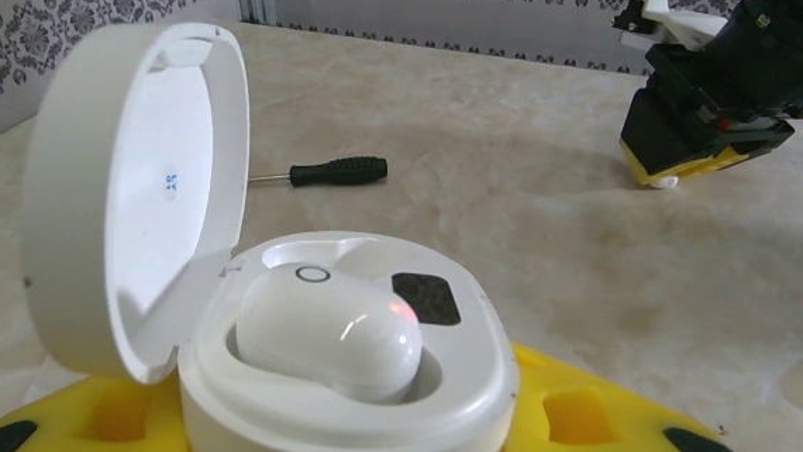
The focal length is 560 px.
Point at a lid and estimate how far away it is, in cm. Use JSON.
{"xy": [137, 166], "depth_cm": 7.2}
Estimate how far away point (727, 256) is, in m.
0.34
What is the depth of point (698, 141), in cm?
33.8
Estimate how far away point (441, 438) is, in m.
0.05
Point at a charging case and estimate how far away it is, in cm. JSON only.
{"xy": [137, 280], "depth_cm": 6.9}
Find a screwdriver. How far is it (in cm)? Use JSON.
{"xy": [357, 171], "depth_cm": 41.9}
